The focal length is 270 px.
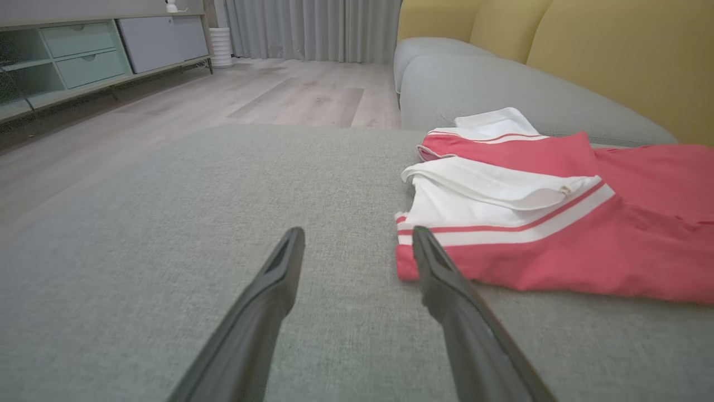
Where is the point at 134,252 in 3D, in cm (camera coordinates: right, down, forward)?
(-16.2, 2.8, 19.4)

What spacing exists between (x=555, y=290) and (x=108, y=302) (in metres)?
0.28

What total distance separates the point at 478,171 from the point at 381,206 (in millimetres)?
82

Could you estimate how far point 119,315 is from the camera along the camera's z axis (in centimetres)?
15.6

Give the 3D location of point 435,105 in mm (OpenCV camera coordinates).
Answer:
(196, -270, 681)

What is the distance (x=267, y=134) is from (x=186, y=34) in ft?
8.19

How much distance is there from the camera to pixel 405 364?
0.14 m

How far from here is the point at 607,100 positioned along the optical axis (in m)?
0.71

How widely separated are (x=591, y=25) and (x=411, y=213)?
1.26 metres

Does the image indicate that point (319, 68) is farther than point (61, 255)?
Yes

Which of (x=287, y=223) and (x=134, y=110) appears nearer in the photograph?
(x=287, y=223)

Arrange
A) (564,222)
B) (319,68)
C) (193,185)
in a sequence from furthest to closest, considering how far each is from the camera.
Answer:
1. (319,68)
2. (193,185)
3. (564,222)

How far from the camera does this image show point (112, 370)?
5.25 inches

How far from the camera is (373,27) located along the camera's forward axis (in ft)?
10.16

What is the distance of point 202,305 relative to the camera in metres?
0.16

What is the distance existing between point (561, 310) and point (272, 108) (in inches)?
71.50

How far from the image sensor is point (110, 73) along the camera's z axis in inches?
60.93

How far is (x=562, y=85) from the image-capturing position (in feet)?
2.59

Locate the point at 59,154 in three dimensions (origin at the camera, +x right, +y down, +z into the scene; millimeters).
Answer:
(-1296, -255, 1123)

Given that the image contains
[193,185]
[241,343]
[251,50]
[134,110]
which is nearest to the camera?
[241,343]

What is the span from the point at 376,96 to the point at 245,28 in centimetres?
232.6

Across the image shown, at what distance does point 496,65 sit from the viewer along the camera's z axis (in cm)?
100.5

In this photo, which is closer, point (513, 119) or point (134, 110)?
point (513, 119)
